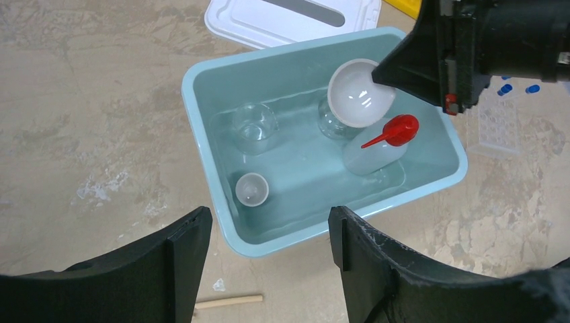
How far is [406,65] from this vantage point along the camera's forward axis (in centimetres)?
23.7

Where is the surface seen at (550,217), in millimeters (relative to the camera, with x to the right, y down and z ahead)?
(466, 94, 509)

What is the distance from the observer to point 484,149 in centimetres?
49.4

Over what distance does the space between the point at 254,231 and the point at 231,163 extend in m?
0.104

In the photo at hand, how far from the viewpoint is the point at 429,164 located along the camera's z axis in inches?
14.98

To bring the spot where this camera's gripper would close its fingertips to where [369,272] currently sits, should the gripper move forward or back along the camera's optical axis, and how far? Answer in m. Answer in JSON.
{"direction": "back", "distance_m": 0.058}

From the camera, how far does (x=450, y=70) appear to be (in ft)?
0.642

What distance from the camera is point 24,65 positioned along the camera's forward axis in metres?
0.419

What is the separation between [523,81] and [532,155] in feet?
0.521

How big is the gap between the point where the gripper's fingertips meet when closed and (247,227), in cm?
27.3

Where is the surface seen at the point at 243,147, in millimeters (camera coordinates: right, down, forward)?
(-69, -25, 438)

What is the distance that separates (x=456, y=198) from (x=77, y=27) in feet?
2.205

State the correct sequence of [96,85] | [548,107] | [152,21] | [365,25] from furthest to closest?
[548,107] → [365,25] → [152,21] → [96,85]

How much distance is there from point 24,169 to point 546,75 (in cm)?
55.4

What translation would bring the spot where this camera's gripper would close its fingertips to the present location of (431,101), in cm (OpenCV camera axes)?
(12.5, -7.7, 9.0)

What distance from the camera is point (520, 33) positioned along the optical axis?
0.160 metres

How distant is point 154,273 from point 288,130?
38.6cm

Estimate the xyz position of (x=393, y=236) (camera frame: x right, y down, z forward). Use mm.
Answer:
(163, 113, 450)

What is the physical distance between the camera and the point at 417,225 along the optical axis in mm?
461

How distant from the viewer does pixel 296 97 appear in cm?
44.0

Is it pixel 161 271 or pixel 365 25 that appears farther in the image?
pixel 365 25

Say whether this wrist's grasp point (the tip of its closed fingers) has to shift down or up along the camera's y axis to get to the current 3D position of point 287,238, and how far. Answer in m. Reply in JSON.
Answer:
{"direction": "down", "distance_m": 0.046}

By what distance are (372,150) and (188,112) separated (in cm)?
23.0

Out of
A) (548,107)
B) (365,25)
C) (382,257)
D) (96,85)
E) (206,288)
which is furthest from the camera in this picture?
(548,107)

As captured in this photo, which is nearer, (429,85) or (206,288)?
(429,85)

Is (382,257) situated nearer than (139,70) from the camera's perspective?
Yes

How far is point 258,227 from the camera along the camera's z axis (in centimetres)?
41.4
